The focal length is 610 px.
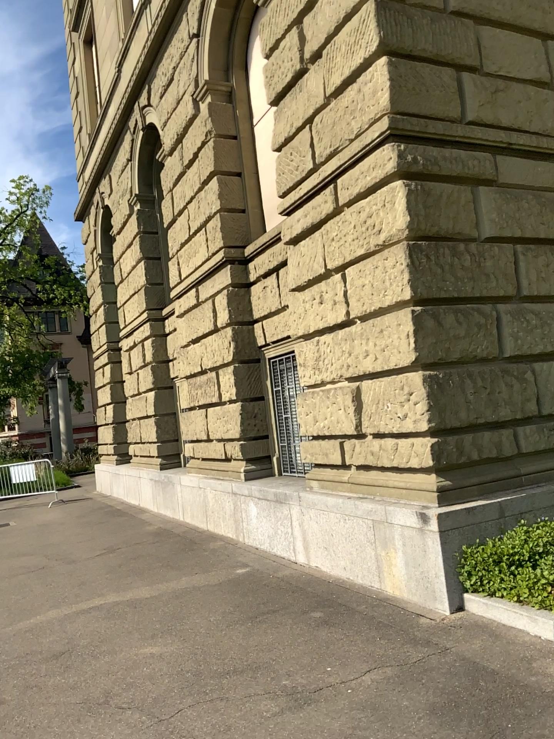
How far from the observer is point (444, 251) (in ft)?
16.1

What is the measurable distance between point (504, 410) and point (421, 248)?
1.43 meters

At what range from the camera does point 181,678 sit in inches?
146

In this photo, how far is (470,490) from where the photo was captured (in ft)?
15.3

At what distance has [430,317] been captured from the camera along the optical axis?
480 centimetres

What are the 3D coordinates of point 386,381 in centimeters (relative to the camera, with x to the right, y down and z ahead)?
(88, 16, 488)

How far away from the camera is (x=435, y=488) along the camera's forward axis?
468 centimetres

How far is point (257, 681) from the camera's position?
11.8ft

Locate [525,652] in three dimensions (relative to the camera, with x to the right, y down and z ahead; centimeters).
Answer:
(147, 171, 361)

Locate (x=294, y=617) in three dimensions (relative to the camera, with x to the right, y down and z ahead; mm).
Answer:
(137, 1890, 4516)

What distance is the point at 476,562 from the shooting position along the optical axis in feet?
14.2

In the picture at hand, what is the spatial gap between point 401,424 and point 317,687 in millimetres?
2011

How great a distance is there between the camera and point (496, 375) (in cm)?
486

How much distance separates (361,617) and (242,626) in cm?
86

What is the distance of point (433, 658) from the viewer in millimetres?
3621
